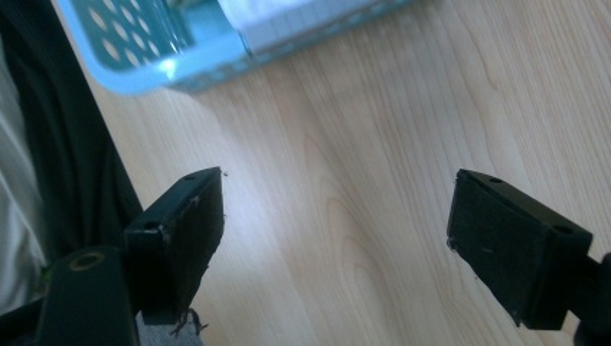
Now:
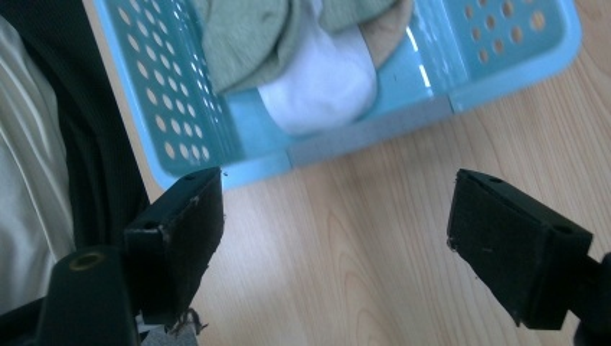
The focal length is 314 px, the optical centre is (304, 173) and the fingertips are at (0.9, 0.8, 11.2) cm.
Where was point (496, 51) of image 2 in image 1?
out of view
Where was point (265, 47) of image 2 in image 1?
out of view
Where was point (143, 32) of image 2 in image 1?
out of view
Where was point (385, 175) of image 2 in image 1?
[363, 90]
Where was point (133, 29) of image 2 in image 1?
out of view
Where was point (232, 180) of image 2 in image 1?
[182, 73]
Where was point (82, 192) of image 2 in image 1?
[39, 129]
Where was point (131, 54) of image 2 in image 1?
out of view
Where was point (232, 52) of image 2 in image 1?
out of view
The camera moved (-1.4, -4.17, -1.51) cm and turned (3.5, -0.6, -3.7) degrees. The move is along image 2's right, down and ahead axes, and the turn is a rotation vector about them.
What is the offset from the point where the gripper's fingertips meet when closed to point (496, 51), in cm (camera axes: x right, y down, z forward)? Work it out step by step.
Match in image 1: out of view, so can't triangulate
Estimated depth: about 18.6 cm
Right of the camera: about 11.5 cm
Down from the camera: about -7.4 cm
Offset = (right, down, depth) - fingertips = (11.5, -7.4, 18.6) - (0.9, 0.8, 11.2) = (10.6, -8.2, 7.4) cm
Between the fingers? no
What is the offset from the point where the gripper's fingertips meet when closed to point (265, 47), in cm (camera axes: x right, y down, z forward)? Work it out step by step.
Match in image 1: out of view, so can't triangulate
Estimated depth: about 18.3 cm
Right of the camera = (x - centre x) * depth / focal length = (265 - 304) * 18.3 / 314 = -2.3 cm
Down from the camera = (y - centre y) * depth / focal length = (47 - 173) * 18.3 / 314 = -7.3 cm
Offset = (right, down, depth) - fingertips = (-2.3, -7.3, 18.3) - (0.9, 0.8, 11.2) = (-3.2, -8.1, 7.1) cm
Between the fingers? no
